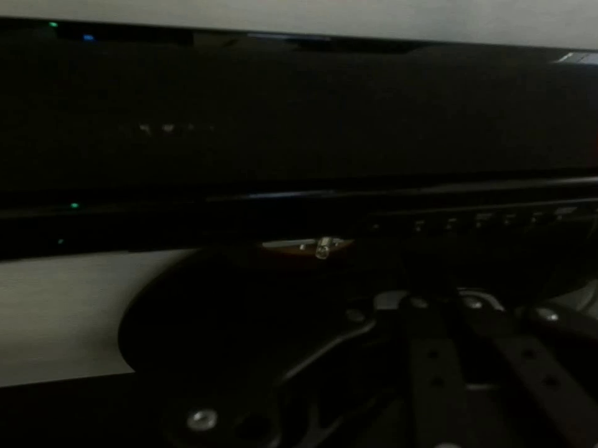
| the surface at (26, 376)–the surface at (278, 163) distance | 9.8 inches |
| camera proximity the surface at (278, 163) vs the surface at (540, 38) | the surface at (278, 163) |
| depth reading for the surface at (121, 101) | 6.1 inches |
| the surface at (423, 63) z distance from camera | 7.3 inches |
